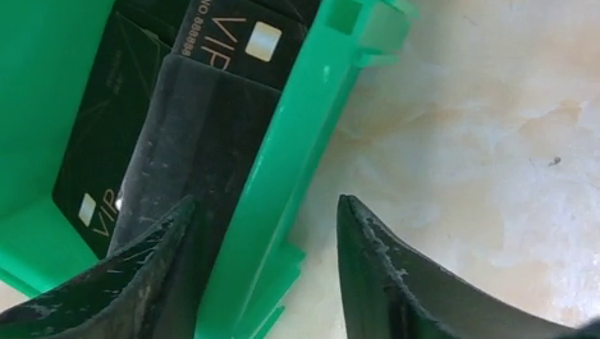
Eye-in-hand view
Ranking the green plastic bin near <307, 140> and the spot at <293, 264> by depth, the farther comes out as the spot at <293, 264>.
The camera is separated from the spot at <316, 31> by 119 millimetres.
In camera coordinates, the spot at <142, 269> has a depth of 93 millimetres.
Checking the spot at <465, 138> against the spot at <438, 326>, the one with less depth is the spot at <438, 326>.
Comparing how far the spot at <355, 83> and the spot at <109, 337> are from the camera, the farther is the spot at <355, 83>.
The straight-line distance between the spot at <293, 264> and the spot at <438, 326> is 142 millimetres.
